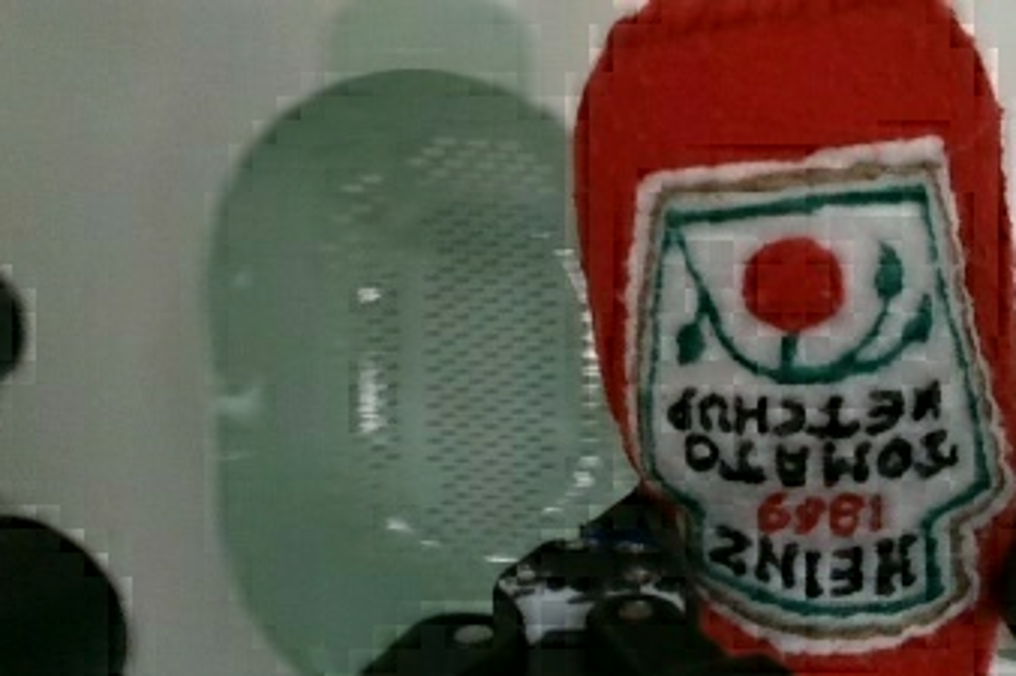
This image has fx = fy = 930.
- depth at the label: 12.1 centimetres
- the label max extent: 6.7 centimetres
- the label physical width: 4.7 centimetres
